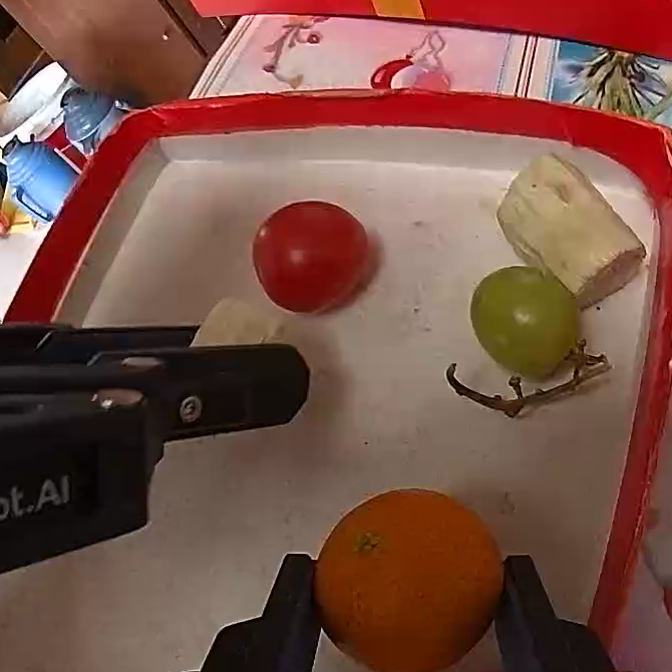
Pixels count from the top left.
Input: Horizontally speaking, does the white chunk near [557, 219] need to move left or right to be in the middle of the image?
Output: Left.
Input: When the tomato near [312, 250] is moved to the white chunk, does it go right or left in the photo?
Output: Right.
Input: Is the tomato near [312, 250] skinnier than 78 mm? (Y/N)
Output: Y.
